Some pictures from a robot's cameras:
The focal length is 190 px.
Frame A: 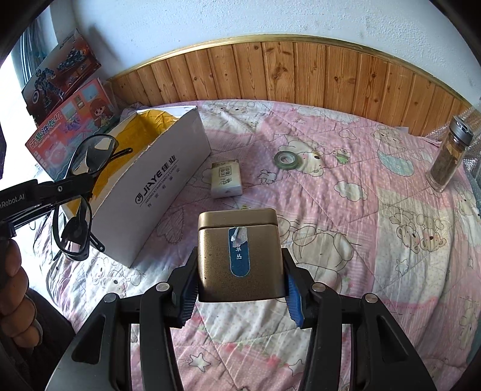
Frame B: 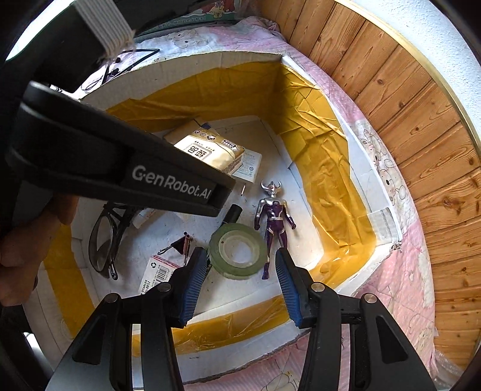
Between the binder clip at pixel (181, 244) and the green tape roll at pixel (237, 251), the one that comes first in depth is the green tape roll.
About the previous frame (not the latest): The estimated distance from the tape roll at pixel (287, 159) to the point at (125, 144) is 408 mm.
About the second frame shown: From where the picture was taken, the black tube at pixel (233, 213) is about 204 mm away.
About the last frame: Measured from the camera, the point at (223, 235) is 125 mm away.
